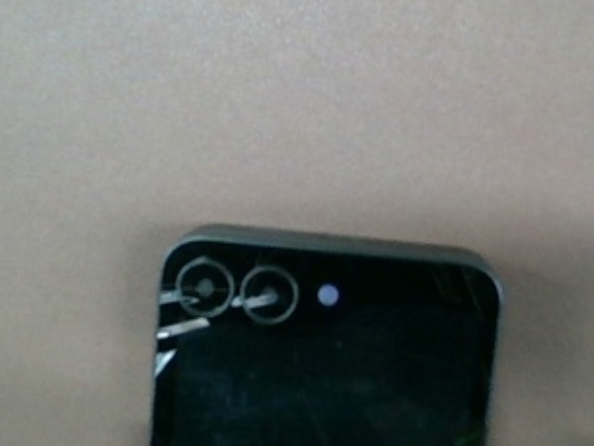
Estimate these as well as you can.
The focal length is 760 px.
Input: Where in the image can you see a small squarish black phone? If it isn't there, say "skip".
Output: column 322, row 425
